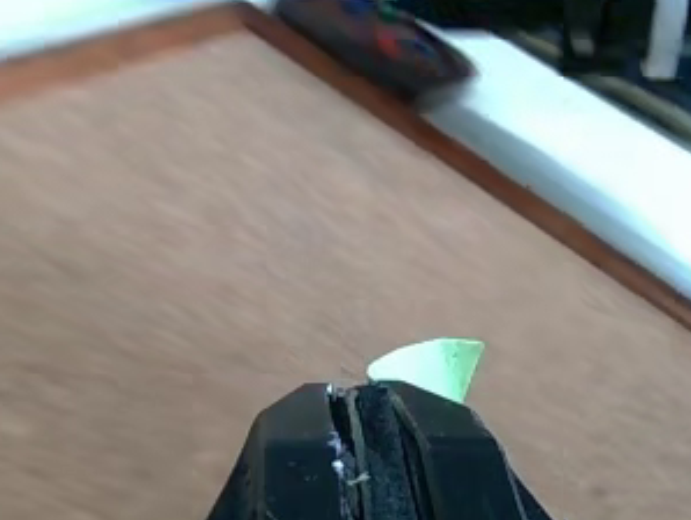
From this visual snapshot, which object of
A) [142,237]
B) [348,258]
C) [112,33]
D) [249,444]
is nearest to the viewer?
[249,444]

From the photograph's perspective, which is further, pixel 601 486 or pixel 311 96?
pixel 311 96

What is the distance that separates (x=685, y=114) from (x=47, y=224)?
431 millimetres

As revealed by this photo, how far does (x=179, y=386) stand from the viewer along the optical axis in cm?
21.8

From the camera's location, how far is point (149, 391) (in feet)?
0.697

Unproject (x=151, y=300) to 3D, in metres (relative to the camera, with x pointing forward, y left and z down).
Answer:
(0.238, 0.051, 0.011)

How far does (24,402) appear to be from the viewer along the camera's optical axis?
7.63 inches

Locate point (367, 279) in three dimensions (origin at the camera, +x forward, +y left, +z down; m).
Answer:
(0.289, -0.006, 0.007)

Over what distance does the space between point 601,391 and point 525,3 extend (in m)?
0.173

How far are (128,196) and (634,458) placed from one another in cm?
16.9

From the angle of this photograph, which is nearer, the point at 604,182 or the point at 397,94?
the point at 397,94

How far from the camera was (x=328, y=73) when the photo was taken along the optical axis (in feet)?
1.314

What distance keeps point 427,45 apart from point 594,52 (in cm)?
9.3

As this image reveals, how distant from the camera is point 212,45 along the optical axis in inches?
15.00

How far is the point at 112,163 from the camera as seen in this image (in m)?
0.279

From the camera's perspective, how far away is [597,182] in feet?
1.482

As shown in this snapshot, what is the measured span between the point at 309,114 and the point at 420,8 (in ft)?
0.277

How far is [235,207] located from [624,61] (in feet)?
0.636

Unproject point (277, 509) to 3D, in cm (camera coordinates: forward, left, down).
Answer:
(6.5, 0.5, 1.8)

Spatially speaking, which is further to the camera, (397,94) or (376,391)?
(397,94)

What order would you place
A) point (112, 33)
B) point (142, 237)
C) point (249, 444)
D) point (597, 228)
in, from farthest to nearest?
1. point (597, 228)
2. point (112, 33)
3. point (142, 237)
4. point (249, 444)

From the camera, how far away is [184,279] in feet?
0.823

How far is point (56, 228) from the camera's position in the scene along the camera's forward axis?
9.62 inches
